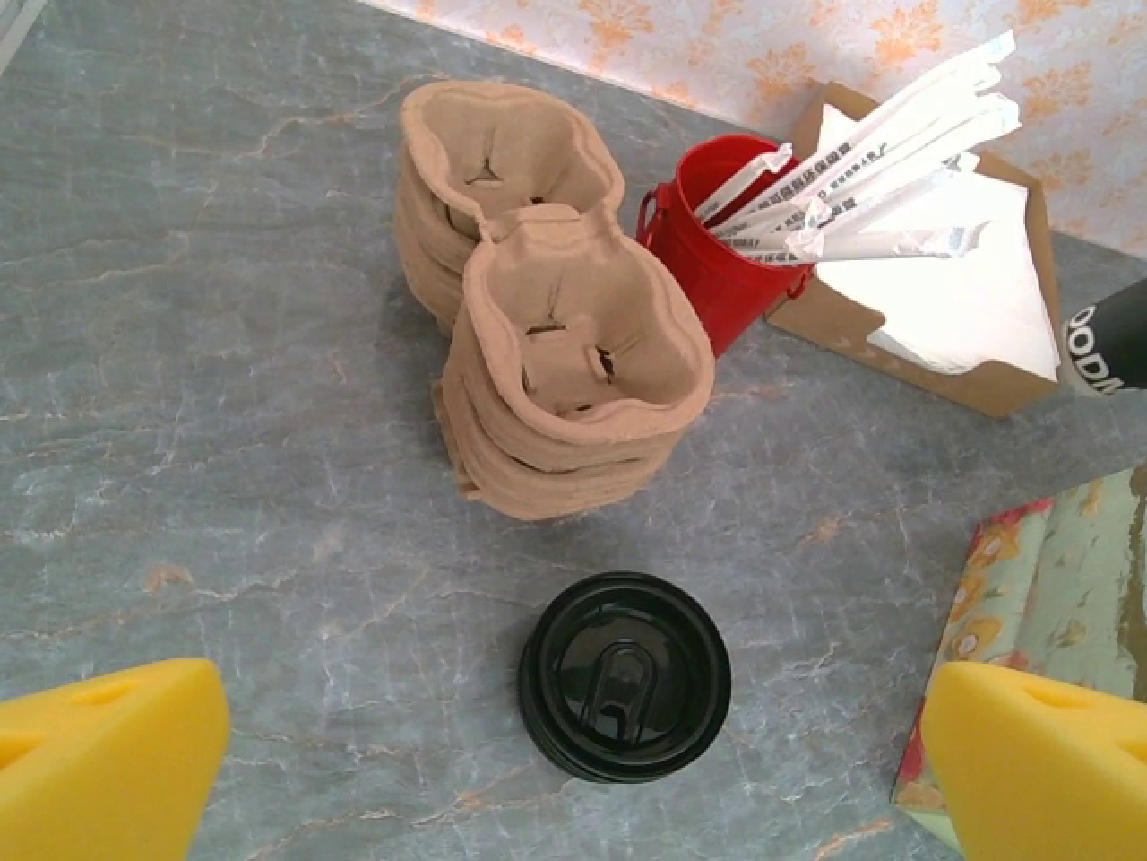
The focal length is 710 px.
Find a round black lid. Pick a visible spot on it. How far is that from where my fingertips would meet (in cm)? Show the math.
Where the fingertips would meet: pixel (573, 693), depth ≈ 9.4 cm
Round black lid: pixel (622, 673), depth ≈ 32.4 cm
Forward = object depth - fingertip depth = 32.4 - 9.4 = 23.0 cm
Right of the fingertips ≈ 2.5 cm
Down from the fingertips ≈ 7.6 cm
Distance = √(forward² + right² + down²) = √(23.0² + 2.5² + 7.6²) = 24.4 cm
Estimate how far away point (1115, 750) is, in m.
0.07
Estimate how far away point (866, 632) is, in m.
0.43
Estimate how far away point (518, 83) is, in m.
0.53
